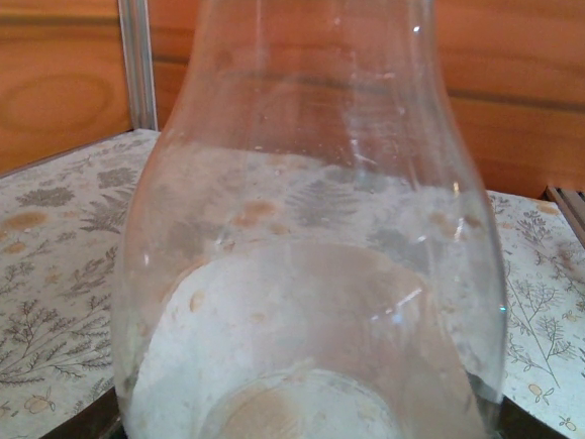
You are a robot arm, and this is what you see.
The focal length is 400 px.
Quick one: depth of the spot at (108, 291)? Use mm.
The estimated depth of the spot at (108, 291) from the camera is 324 mm.
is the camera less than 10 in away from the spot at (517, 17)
nope
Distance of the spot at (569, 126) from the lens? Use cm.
The camera is separated from the spot at (569, 126) by 56.8 cm.
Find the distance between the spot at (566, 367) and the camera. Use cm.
The z-distance from the camera to the spot at (566, 367) is 28.3 cm.
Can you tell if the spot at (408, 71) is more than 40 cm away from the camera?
yep
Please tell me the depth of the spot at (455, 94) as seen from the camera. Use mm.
Measured from the camera, the spot at (455, 94) is 592 mm away.
